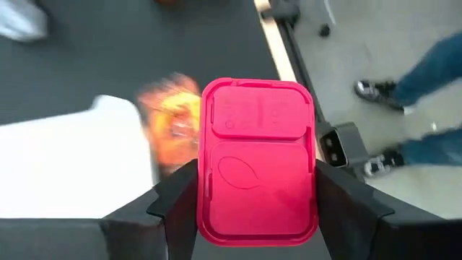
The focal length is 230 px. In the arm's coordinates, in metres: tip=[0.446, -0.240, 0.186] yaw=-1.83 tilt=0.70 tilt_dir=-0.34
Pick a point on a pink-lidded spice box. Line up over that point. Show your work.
Pink-lidded spice box: at (256, 159)
Where the gripper would land: (254, 173)
Gap right in the image ≈ -0.003 m
Gap up in the image ≈ 0.000 m
Image right, in the arm's axes = (cos(yaw), sin(yaw)) = (cos(-1.83), sin(-1.83)) = (-0.256, -0.967)
Image up, in the arm's axes = (-sin(yaw), cos(yaw)) = (0.967, -0.256)
Move = gap right × image right + gap up × image up = -0.003 × (-0.256, -0.967) + 0.000 × (0.967, -0.256) = (0.001, 0.003) m
New position = tip + move = (0.446, -0.240) + (0.001, 0.003) = (0.447, -0.237) m
Distance to move = √(0.001² + 0.003²) = 0.003 m
Already lined up (within 0.02 m)? 0.003 < 0.02, so yes
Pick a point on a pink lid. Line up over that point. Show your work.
Pink lid: at (206, 195)
Where the gripper would land: (254, 173)
Gap right in the image ≈ -0.021 m
Gap up in the image ≈ -0.012 m
Image right, in the arm's axes = (cos(yaw), sin(yaw)) = (cos(-1.83), sin(-1.83)) = (-0.256, -0.967)
Image up, in the arm's axes = (-sin(yaw), cos(yaw)) = (0.967, -0.256)
Move = gap right × image right + gap up × image up = -0.021 × (-0.256, -0.967) + (-0.012) × (0.967, -0.256) = (-0.006, 0.023) m
New position = tip + move = (0.446, -0.240) + (-0.006, 0.023) = (0.440, -0.217) m
Distance to move = √((-0.006)² + 0.023²) = 0.024 m
Already lined up (within 0.02 m)? 0.024 ≥ 0.02, so no
